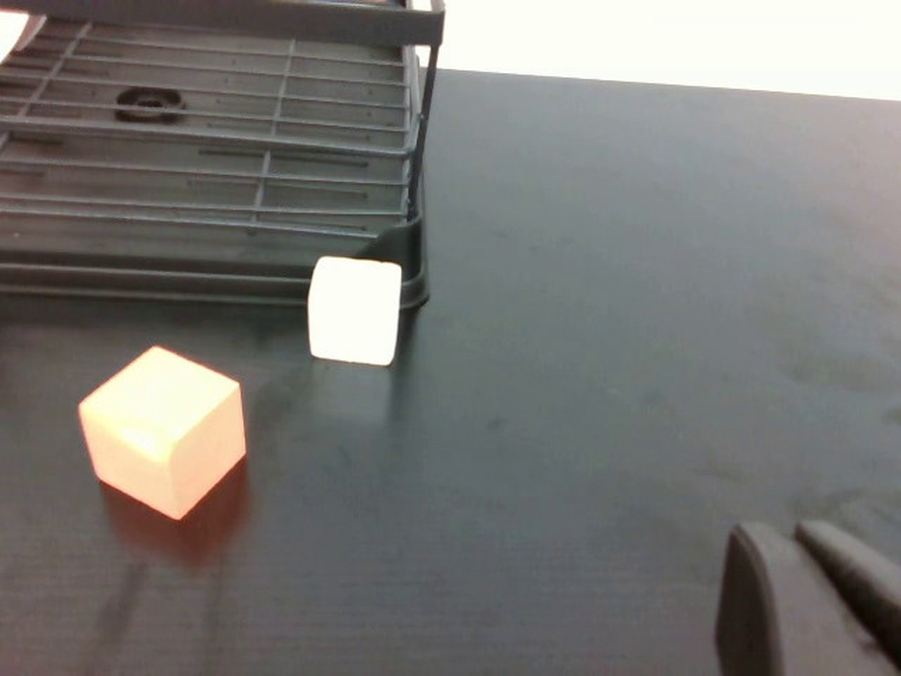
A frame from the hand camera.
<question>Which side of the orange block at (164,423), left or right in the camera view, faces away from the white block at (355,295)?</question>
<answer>left</answer>
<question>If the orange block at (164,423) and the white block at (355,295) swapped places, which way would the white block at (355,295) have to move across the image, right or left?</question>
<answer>left</answer>
